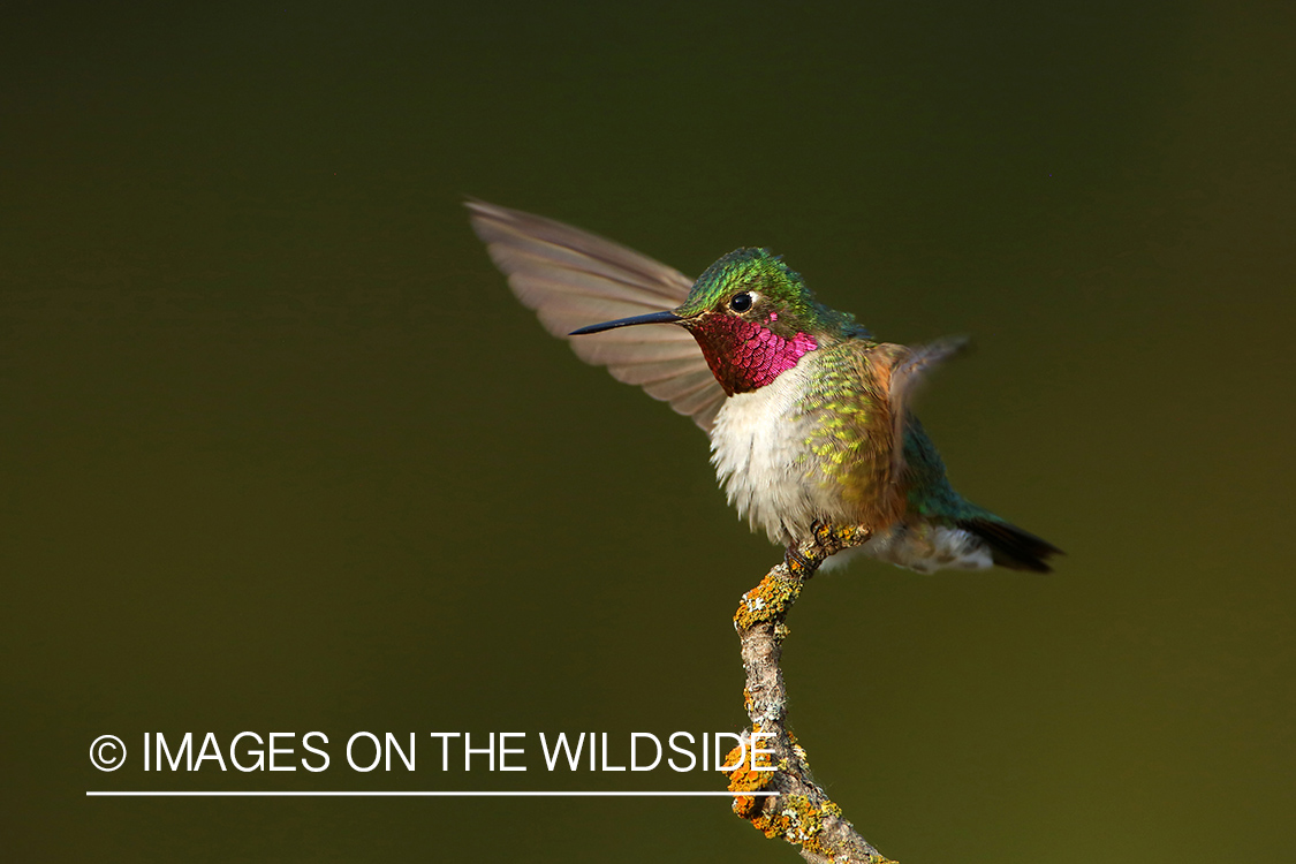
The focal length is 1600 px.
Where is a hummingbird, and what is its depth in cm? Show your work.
Pixel: (767, 393)
Edges: (472, 201), (1047, 569)
Apparent span = sqrt((1047 - 472)**2 + (569 - 201)**2) = 683 px
Real span ~ 9.5 cm
Depth = focal length * real span / apparent span = 1600 * 9.5 / 683 = 22.3 cm
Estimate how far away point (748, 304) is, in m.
0.22
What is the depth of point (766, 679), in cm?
19.7
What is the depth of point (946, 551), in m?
0.24
